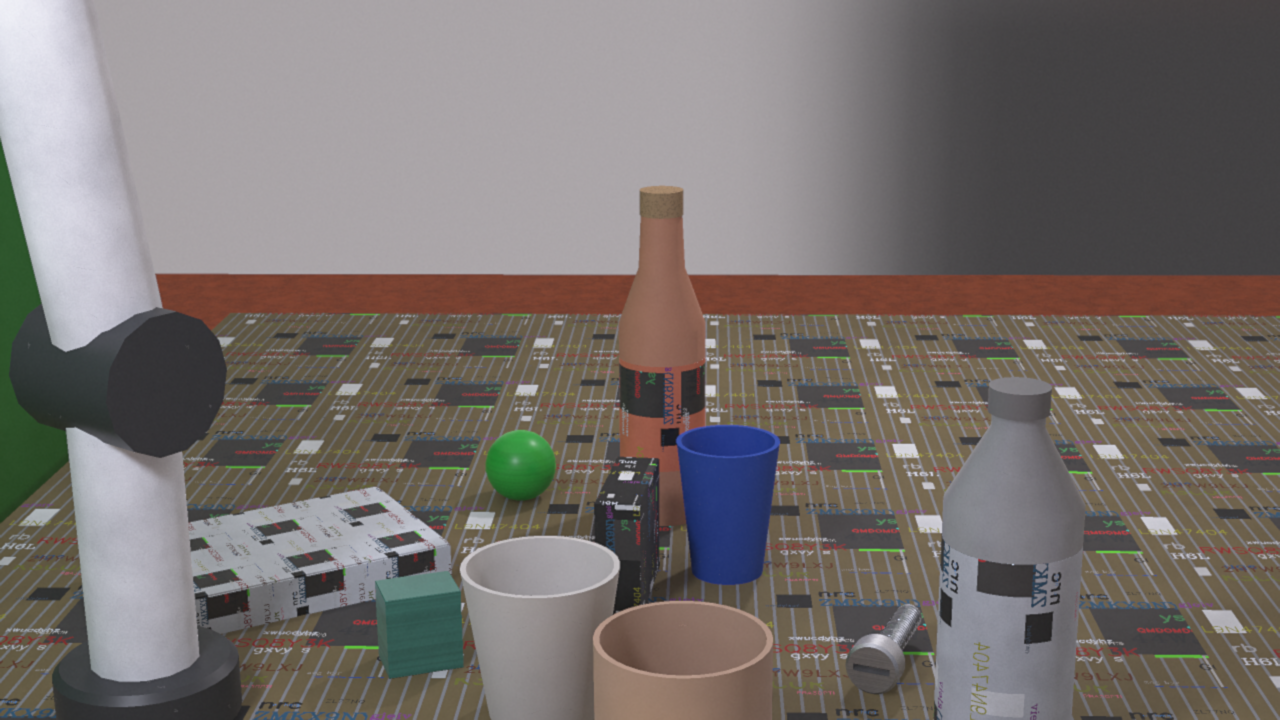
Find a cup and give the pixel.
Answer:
(727, 499)

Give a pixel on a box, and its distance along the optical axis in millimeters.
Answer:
(631, 526), 1022 millimeters

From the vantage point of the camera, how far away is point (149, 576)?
877mm

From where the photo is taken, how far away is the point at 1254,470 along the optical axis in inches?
50.80

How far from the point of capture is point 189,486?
1.27 m

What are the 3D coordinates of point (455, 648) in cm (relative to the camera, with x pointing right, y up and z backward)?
(-10.5, -16.4, -97.5)

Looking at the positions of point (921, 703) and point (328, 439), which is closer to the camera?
point (921, 703)

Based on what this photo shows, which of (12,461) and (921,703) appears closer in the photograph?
(921,703)

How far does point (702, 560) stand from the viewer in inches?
42.96

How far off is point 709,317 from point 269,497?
24.32 inches

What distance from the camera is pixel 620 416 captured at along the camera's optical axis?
1191mm

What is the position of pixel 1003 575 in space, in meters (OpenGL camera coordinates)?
(0.175, -0.104, -0.823)

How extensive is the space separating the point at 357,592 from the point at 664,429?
0.24 metres

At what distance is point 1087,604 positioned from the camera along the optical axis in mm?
1058

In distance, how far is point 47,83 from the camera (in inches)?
30.98

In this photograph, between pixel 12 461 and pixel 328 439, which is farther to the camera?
pixel 12 461

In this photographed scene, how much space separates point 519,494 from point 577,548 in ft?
0.94

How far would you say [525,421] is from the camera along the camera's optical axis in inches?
55.86

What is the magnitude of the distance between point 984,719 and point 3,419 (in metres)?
1.04
